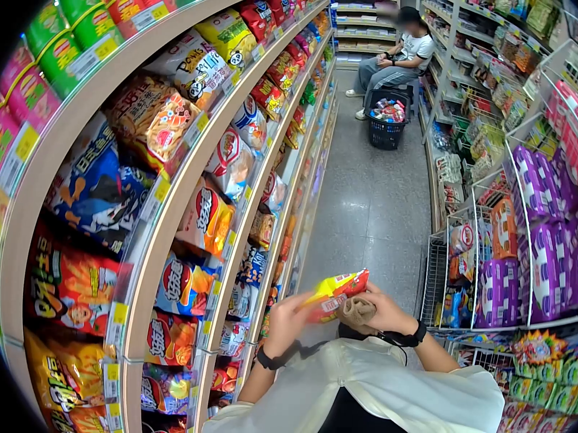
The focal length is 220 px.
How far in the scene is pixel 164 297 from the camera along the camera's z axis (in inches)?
16.23

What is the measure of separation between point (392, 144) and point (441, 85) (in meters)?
0.698

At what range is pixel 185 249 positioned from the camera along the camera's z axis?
0.590m

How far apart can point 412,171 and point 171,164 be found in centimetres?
177.2

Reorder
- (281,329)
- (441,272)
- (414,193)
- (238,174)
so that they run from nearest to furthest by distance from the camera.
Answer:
(281,329) → (238,174) → (441,272) → (414,193)

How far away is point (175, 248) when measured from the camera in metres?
0.569

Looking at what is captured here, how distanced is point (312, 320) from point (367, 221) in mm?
1254

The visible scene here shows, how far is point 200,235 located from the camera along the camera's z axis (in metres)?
0.478

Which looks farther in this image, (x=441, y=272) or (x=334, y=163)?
(x=334, y=163)

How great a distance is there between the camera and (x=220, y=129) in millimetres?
445

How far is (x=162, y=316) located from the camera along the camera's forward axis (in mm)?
424

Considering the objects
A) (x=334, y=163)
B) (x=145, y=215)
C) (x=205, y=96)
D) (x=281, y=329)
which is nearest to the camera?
(x=145, y=215)

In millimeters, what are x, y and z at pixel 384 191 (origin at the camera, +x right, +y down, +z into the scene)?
(744, -196, 1606)

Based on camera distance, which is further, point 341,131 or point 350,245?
point 341,131

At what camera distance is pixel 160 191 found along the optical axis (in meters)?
0.336

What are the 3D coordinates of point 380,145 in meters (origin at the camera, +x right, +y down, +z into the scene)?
(0.778, -0.615, 1.719)

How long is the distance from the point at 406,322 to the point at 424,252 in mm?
1229

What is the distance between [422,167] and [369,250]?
0.888 metres

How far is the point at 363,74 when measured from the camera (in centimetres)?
180.2

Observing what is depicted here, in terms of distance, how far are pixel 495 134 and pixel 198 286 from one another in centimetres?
151.5

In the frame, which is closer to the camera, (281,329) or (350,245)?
(281,329)

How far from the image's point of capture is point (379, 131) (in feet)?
5.127

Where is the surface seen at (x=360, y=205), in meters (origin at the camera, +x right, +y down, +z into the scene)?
(0.531, -0.079, 1.595)
